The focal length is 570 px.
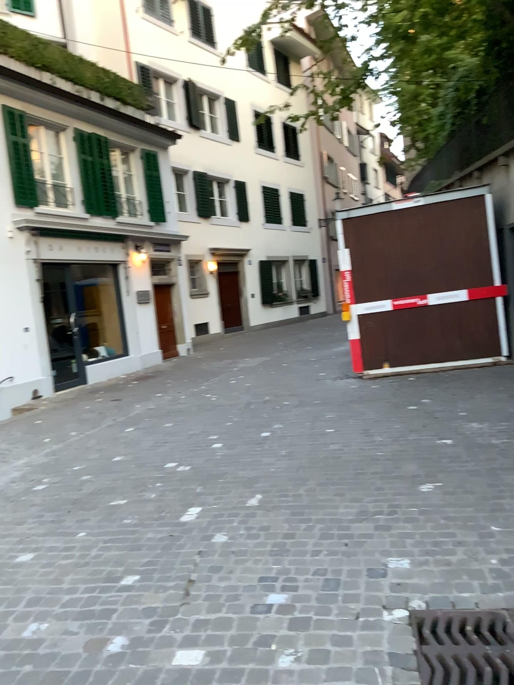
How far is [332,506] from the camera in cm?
360

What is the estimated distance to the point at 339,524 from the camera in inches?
130

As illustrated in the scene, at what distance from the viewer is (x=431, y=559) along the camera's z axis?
2.78m

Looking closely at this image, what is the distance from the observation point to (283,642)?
227 cm

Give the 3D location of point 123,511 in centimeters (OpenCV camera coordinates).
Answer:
(-92, 123, 397)

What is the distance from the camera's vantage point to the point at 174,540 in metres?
3.35

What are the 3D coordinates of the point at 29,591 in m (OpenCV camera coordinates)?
(-1.17, 1.32, 2.94)

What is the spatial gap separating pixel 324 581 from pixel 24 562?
1781 millimetres

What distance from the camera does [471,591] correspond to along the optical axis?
98.3 inches

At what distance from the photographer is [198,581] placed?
2.83 m

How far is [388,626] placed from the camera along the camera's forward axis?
2.30 metres

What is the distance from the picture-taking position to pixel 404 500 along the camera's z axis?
353 cm

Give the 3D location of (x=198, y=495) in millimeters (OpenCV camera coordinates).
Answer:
(-418, 1158, 4125)

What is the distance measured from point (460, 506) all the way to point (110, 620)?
203 centimetres
